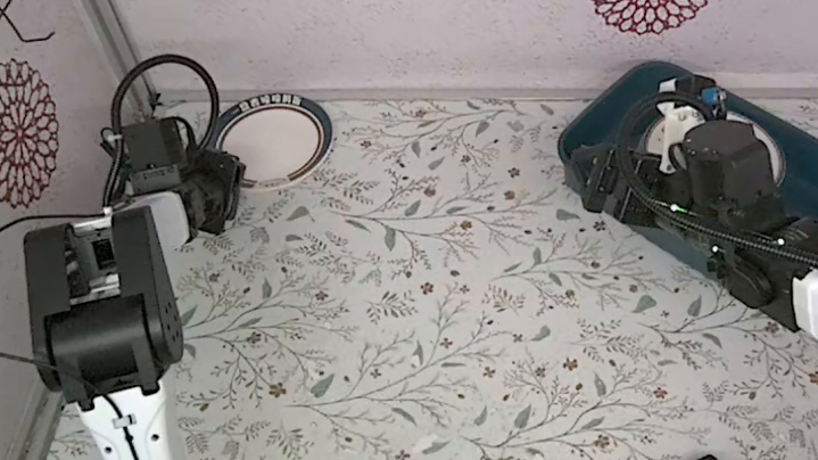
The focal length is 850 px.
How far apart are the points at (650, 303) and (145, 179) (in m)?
0.592
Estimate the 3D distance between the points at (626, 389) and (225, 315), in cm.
48.1
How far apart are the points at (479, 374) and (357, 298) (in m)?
0.180
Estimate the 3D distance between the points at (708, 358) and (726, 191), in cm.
36.2
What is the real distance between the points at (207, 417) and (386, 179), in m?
0.375
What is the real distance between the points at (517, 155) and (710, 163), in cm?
53.9
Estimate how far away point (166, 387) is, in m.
0.639
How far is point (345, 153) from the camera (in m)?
1.190
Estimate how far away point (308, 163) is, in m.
1.153
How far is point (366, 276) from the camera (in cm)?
104.7
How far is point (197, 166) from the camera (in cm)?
101.4
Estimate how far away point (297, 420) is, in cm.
92.9
